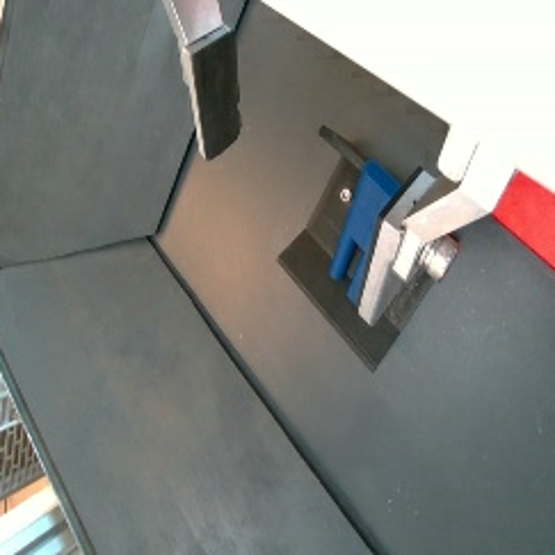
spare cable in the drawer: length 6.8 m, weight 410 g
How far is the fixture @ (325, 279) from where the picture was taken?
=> The fixture @ (325, 279) sits about 13.5 inches away.
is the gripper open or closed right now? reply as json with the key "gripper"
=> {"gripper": "open"}
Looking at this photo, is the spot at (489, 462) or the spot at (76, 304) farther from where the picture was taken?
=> It's the spot at (76, 304).
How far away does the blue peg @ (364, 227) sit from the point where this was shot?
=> Depth: 11.2 inches.
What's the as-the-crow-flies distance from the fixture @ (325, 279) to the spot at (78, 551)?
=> 14.5 inches
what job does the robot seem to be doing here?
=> it seems to be working with a blue piece at a dark fixture, maybe putting it in or taking it out.
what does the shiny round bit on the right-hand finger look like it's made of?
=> it looks like it's made of metal.
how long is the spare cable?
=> the spare cable is 6.8 m long.
